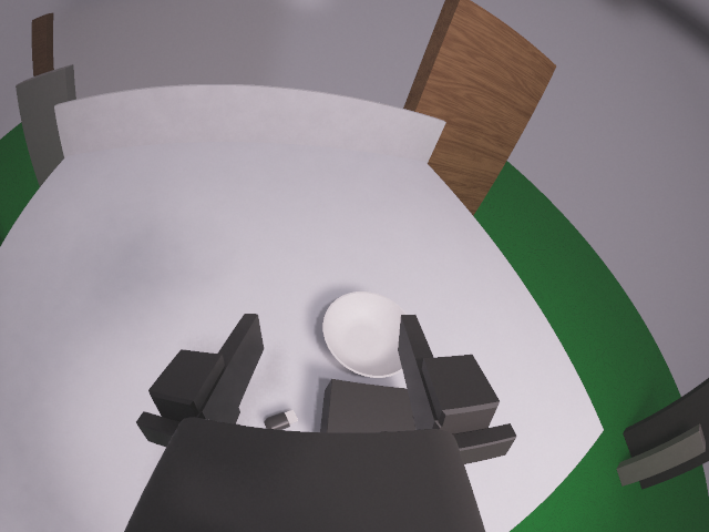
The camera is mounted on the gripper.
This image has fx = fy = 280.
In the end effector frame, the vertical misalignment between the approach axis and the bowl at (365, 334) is 18.1 cm down.
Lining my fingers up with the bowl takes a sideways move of 3.1 cm to the right.
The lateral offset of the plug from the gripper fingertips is 7.9 cm to the left.
